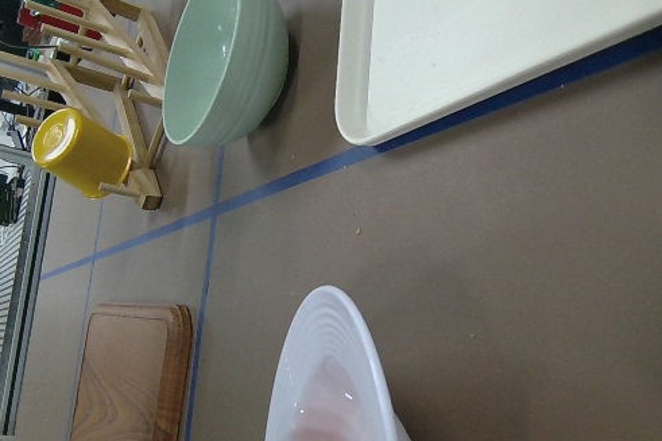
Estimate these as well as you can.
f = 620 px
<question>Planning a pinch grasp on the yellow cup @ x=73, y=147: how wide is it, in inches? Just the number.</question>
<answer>2.5</answer>
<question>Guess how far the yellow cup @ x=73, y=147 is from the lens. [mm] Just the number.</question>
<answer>596</answer>
